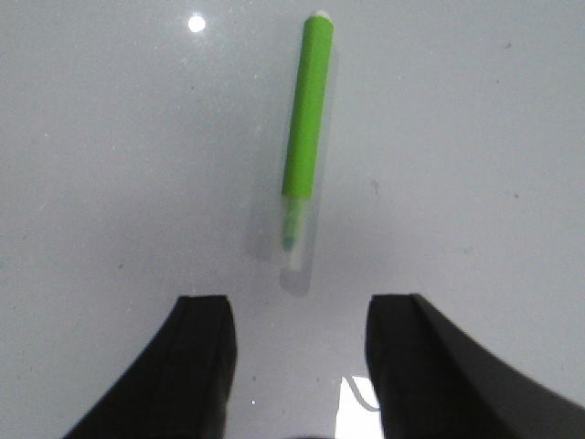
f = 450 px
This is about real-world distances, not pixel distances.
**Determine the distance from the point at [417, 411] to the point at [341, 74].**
about 8.1 inches

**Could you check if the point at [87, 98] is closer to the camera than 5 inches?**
no

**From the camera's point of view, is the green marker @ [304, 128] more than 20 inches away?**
no

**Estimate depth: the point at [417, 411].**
about 3.0 inches

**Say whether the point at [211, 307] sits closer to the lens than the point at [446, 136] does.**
yes

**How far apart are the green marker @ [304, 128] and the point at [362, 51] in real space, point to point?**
about 2.3 inches

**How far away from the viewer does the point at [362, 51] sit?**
about 10.0 inches

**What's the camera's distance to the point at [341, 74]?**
about 9.9 inches

